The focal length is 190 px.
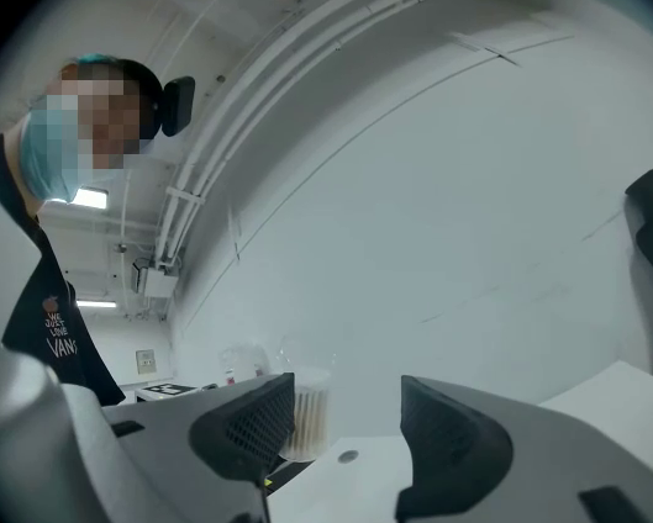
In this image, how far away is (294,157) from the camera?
4.610 ft

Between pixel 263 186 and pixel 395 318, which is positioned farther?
pixel 263 186

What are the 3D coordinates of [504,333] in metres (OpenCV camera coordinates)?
(0.619, 0.240, 0.451)

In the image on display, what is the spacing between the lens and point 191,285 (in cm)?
254.1

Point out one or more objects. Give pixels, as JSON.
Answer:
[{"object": "container", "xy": [307, 413]}]

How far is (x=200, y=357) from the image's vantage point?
2164 mm

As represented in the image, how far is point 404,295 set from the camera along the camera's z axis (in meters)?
0.72

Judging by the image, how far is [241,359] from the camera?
117.5cm

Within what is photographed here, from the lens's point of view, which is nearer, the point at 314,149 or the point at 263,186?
the point at 314,149

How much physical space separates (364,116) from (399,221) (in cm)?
80.6

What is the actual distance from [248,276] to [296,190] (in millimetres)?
787

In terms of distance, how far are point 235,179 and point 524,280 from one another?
256.8cm

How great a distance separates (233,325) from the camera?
62.26 inches

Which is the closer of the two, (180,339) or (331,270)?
(331,270)

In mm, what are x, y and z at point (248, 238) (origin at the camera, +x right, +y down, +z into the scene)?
(-680, -206, 1605)

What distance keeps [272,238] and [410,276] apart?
1.03 m

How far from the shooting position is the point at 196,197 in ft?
5.36

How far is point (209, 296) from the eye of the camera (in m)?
2.04
